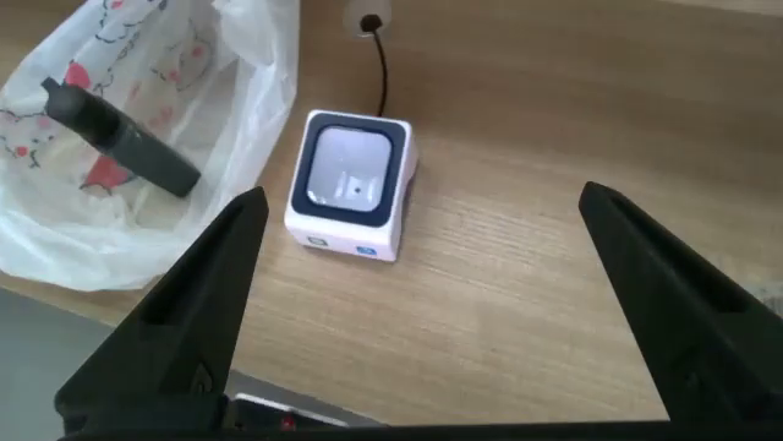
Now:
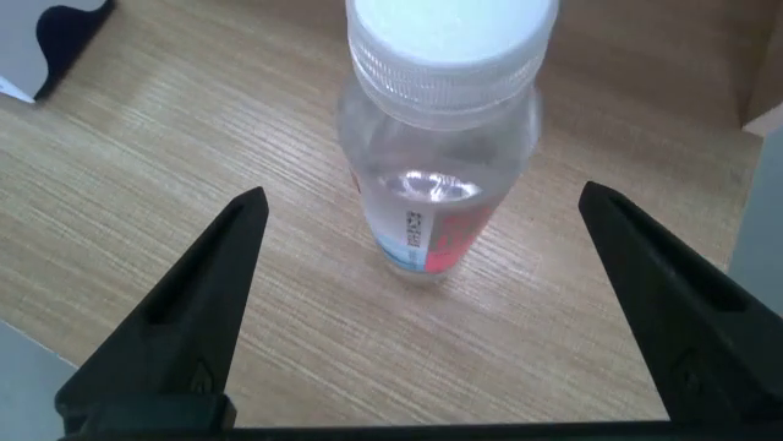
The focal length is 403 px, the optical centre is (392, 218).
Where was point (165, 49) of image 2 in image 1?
[470, 196]
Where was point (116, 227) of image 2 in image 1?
[504, 354]
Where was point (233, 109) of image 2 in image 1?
[551, 238]
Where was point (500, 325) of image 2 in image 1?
out of view
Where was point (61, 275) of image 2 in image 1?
[479, 402]
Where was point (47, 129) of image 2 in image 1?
[405, 284]
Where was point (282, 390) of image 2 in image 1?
out of view
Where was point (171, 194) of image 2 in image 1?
[536, 318]
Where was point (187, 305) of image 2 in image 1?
on the gripper
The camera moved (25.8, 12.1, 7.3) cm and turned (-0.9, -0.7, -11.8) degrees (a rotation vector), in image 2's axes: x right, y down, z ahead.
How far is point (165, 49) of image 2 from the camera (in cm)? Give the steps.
In image 1: (470, 196)
Lens distortion: small
With the camera's turn undone = (470, 196) rotated by (0.9, 0.7, 11.8) degrees = (479, 207)
Disparity in x = 479 - 165 = 314 px
Pixels from centre = 479 - 392 = 87 px
Depth = (focal length × move right - pixels from centre × move ahead) / disparity = (403 × 25.8 - 87 × 7.3) / 314 = (10397.4 - 635.1) / 314 = 9762.3 / 314 = 31.1 cm
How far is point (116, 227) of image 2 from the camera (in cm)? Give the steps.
In image 1: (504, 354)
Lens distortion: small
With the camera's turn undone = (504, 354) rotated by (0.9, 0.7, 11.8) degrees = (479, 368)
Disparity in x = 479 - 116 = 363 px
Pixels from centre = 479 - 392 = 87 px
Depth = (focal length × move right - pixels from centre × move ahead) / disparity = (403 × 25.8 - 87 × 7.3) / 363 = (10397.4 - 635.1) / 363 = 9762.3 / 363 = 26.9 cm
